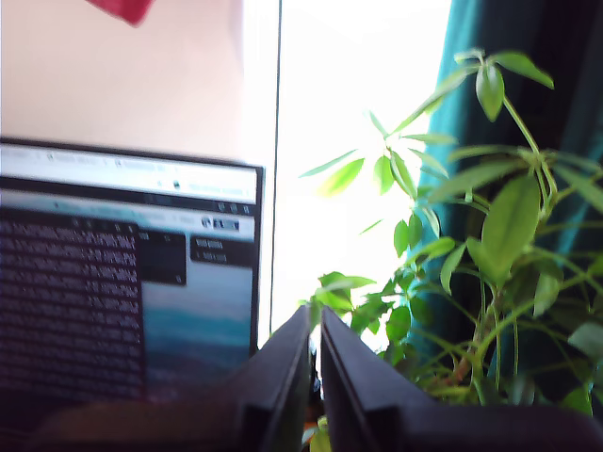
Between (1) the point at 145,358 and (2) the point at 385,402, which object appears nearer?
(2) the point at 385,402

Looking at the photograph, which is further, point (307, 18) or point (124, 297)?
point (307, 18)

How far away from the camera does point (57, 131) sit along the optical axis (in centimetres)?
45.6

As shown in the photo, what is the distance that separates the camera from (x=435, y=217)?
0.445 metres

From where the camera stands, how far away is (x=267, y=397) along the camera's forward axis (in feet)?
0.261

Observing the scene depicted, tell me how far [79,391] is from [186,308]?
0.502ft

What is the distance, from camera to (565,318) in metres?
0.378

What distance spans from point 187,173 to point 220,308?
11.6 centimetres

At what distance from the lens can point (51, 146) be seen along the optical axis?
0.335m

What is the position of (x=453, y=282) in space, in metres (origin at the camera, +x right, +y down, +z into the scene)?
(0.154, 0.059, 0.451)

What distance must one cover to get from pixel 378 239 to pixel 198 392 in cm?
24.2

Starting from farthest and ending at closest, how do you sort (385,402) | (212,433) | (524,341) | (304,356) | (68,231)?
(524,341), (68,231), (304,356), (385,402), (212,433)

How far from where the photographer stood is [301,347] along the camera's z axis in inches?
4.05

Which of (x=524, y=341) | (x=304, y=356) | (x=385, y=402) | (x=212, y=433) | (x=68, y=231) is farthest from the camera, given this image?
(x=524, y=341)

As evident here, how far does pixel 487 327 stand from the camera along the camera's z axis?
15.65 inches

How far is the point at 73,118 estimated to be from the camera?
1.475ft

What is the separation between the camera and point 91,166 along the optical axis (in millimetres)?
335

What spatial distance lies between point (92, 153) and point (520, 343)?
422mm

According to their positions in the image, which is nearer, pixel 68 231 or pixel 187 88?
pixel 68 231

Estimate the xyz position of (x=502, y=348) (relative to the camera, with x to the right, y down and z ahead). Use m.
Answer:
(0.191, 0.121, 0.422)

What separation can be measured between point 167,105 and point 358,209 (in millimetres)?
224

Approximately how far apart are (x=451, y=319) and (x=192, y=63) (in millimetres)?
385

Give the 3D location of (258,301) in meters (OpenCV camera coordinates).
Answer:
(-0.040, 0.063, 0.356)
